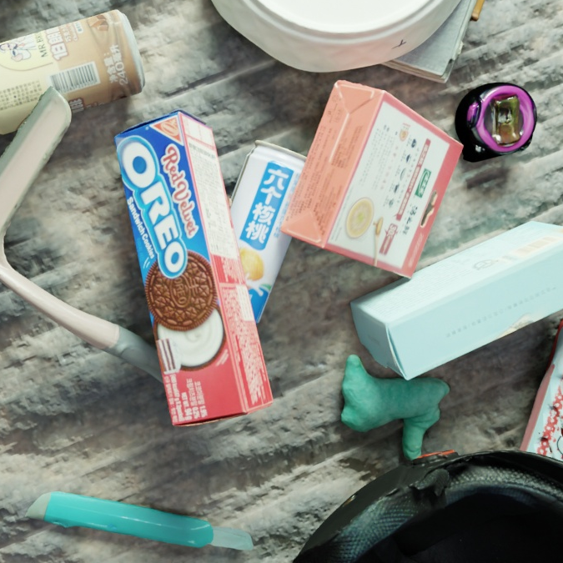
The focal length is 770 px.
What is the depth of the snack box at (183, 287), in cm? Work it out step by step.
Edges: (157, 118), (223, 417)
Actual size ≈ 21.1 cm
Size in pixels = √((223 − 157)² + (417 − 118)²) = 306 px
Depth = focal length × actual size / size in pixels = 770 × 21.1 / 306 = 53.1 cm
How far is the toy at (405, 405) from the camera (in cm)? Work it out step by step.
Edges: (341, 388), (439, 416)
Actual size ≈ 8.3 cm
Size in pixels = √((439 − 341)² + (416 − 388)²) = 102 px
Depth = focal length × actual size / size in pixels = 770 × 8.3 / 102 = 62.7 cm
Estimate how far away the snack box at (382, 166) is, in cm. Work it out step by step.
Edges: (388, 92), (330, 251)
Actual size ≈ 12.5 cm
Size in pixels = √((388 − 330)² + (251 − 92)²) = 169 px
Depth = focal length × actual size / size in pixels = 770 × 12.5 / 169 = 57.0 cm
